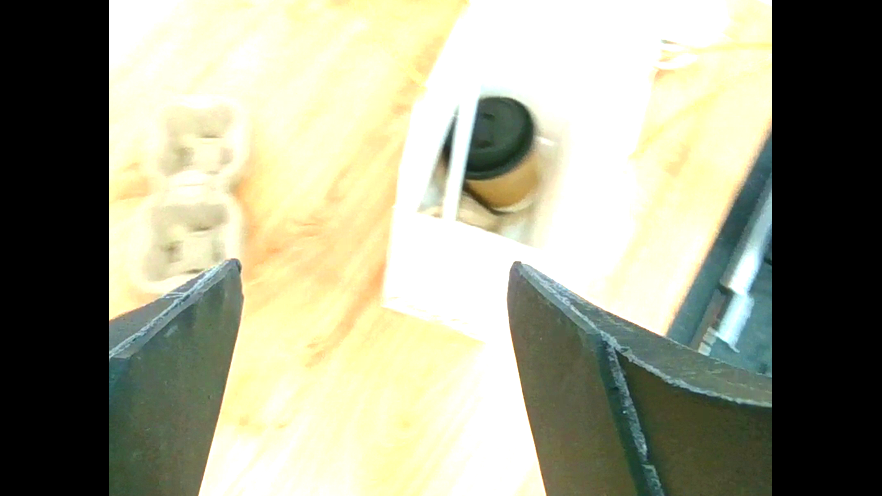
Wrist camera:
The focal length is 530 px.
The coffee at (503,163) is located 34.1 cm from the end effector's fingertips.
